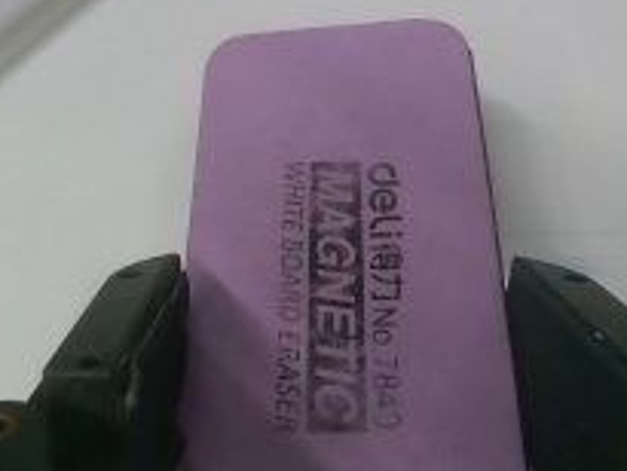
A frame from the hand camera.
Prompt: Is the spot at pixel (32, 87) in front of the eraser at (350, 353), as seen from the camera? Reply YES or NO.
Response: NO

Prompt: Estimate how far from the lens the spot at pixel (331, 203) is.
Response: 9.6 centimeters

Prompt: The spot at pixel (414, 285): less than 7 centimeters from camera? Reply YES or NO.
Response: NO

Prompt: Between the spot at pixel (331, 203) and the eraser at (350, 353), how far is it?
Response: 2.3 centimeters

